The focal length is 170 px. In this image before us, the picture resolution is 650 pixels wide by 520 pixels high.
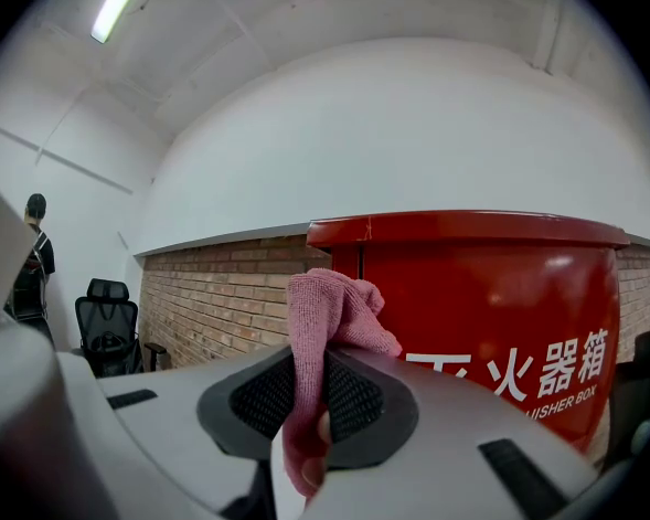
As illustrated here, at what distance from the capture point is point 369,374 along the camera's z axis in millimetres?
68

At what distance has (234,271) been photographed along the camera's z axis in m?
0.735

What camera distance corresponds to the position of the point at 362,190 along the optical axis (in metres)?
0.452

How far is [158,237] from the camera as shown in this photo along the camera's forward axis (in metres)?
0.854

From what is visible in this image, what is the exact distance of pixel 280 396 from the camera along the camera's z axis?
0.076m

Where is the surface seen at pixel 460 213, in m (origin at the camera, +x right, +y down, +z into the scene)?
(0.095, -0.032, 0.098)

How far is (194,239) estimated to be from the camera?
667 mm

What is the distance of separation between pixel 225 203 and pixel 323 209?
0.458 m

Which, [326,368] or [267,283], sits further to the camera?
[267,283]

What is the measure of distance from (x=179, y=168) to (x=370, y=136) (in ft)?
4.749

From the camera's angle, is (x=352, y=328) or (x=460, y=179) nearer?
(x=352, y=328)

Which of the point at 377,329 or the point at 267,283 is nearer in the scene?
the point at 377,329

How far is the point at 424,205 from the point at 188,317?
125.4 centimetres

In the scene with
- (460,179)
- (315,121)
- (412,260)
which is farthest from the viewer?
(315,121)

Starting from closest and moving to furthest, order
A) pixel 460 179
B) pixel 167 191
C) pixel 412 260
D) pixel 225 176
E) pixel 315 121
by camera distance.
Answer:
1. pixel 412 260
2. pixel 460 179
3. pixel 315 121
4. pixel 225 176
5. pixel 167 191

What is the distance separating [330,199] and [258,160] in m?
0.404

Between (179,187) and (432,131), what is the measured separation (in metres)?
1.439

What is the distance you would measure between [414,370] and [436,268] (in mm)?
68

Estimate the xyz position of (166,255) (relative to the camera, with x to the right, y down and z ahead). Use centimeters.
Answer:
(-131.7, -3.9, 104.8)

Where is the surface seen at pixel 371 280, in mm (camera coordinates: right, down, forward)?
(34, 15, 120)

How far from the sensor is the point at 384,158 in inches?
17.62

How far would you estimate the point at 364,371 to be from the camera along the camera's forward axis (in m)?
0.071

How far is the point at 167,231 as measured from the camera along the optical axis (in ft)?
2.654
